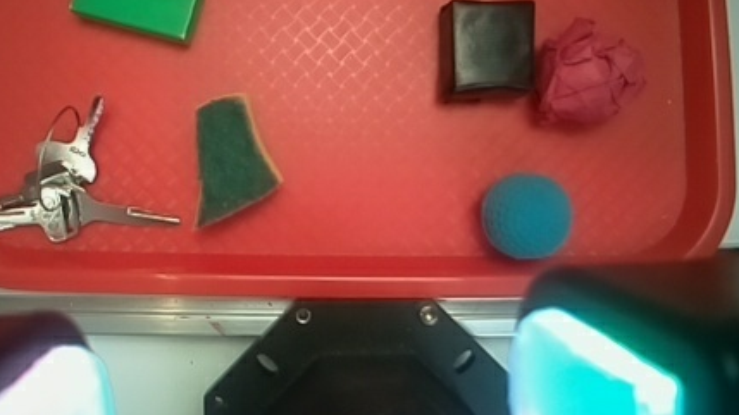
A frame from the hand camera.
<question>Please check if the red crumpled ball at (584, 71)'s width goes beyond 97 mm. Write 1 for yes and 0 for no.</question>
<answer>0</answer>
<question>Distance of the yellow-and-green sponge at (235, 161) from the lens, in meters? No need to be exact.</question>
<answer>About 0.27 m.</answer>
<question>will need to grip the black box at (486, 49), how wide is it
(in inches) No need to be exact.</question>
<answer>About 2 in, judging by the image.</answer>
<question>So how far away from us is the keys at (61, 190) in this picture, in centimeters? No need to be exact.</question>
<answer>I'd estimate 29 cm.</answer>
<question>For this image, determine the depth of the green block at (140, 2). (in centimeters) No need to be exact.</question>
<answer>Close to 30 cm.</answer>
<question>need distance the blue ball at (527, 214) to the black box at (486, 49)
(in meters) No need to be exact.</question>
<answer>~0.09 m</answer>
